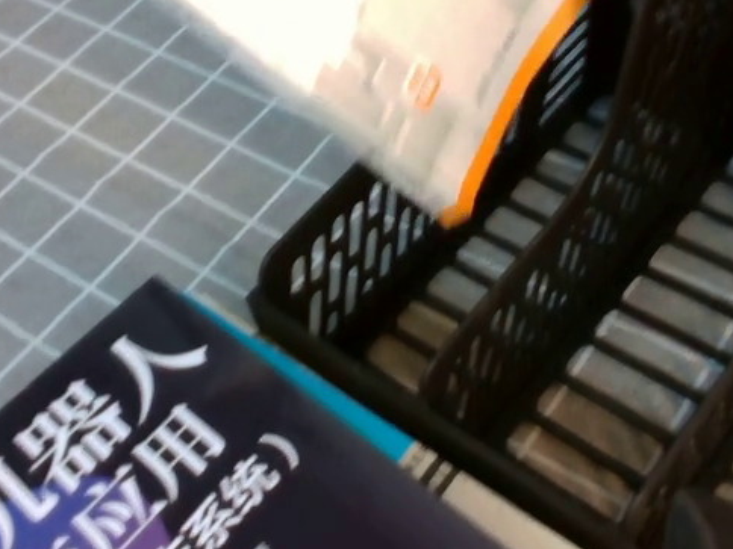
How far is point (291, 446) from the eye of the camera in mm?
269

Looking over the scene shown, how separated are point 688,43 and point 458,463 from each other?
0.659 ft

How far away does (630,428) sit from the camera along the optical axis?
40.3cm

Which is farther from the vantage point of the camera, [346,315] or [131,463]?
[346,315]

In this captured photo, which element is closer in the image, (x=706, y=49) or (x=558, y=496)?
(x=558, y=496)

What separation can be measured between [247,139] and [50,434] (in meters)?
0.282

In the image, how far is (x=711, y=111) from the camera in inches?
17.63

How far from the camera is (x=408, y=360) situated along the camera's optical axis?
43.5cm

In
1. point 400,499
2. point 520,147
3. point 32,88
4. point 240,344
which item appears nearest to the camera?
point 400,499

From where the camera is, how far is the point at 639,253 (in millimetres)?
456

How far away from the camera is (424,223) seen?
44.5cm

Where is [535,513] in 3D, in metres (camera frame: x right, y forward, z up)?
(0.053, 0.289, -0.076)

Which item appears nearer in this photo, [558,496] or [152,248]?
[558,496]

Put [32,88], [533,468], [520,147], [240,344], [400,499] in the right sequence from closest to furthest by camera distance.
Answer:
[400,499] → [240,344] → [533,468] → [520,147] → [32,88]

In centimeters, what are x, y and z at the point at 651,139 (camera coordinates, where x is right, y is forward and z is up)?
(12.4, 40.2, 5.8)

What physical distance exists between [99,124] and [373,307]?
227 mm

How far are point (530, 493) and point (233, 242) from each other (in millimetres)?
252

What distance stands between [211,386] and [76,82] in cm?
35.7

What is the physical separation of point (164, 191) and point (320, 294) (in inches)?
6.33

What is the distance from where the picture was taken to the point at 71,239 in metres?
0.505

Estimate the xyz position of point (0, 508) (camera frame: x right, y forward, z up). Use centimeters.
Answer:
(-10.8, 27.1, -6.9)

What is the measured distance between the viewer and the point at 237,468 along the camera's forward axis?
0.877 ft

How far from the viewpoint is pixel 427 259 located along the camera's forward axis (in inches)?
18.07
